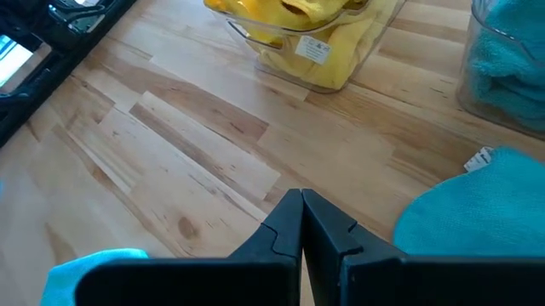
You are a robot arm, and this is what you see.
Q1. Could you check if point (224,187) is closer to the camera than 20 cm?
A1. no

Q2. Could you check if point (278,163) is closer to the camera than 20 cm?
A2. no

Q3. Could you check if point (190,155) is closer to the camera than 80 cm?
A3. yes

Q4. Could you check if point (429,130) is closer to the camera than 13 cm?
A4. no

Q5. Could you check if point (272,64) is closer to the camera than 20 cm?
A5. no

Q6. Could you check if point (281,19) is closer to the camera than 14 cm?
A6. no

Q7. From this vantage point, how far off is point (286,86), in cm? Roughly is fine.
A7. 35

